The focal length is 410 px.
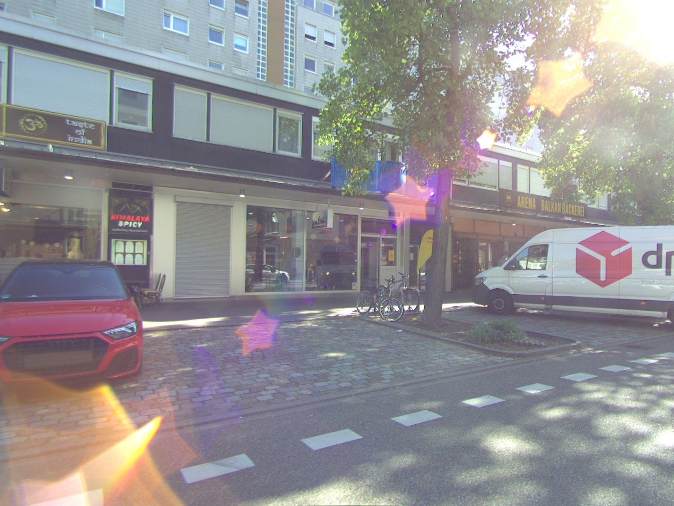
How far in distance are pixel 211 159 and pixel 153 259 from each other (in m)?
3.51

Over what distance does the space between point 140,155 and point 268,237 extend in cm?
2290

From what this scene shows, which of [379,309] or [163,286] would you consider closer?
[379,309]

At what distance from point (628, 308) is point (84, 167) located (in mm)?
15009

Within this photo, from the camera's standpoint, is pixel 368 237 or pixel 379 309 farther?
pixel 368 237

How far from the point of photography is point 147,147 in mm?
12590

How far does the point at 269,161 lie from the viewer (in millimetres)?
14527

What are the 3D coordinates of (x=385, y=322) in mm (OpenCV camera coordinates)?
(1124, 1552, 9583)

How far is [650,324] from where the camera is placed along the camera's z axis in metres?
10.1

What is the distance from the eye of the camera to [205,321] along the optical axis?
9015 mm

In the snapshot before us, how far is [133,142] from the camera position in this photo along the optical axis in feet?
40.9

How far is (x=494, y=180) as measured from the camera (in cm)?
2077

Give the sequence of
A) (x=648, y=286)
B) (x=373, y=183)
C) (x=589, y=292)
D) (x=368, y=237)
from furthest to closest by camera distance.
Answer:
(x=368, y=237), (x=373, y=183), (x=589, y=292), (x=648, y=286)

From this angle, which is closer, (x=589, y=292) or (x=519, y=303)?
(x=589, y=292)

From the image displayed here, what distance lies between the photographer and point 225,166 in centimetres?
1375

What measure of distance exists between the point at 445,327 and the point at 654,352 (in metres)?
3.76

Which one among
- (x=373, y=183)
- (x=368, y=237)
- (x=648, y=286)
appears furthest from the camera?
(x=368, y=237)

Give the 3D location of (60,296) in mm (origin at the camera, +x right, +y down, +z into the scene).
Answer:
(-3434, 515, 5315)

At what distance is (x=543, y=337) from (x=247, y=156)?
1050 cm

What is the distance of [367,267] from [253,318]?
961cm

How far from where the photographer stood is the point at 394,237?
1777 cm

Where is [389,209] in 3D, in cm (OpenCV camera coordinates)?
(223, -174, 1725)

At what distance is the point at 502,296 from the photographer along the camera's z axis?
12.2m
